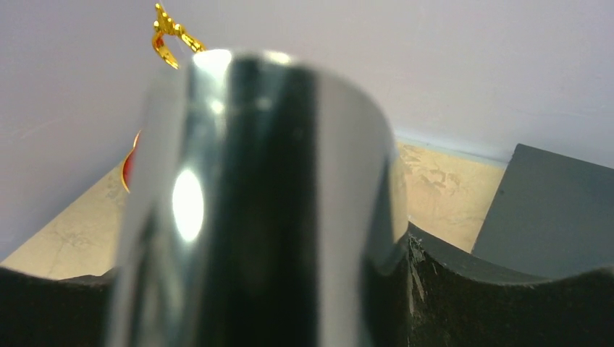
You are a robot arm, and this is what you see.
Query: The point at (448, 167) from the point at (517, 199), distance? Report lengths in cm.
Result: 12.2
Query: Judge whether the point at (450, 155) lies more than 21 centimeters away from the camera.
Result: Yes
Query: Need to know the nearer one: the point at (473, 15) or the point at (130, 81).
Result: point at (473, 15)
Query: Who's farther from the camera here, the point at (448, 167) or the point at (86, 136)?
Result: point at (86, 136)
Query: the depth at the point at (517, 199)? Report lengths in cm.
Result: 39.3
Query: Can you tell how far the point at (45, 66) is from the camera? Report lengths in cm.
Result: 53.1
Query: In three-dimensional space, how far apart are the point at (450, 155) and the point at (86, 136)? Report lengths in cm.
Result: 68.3
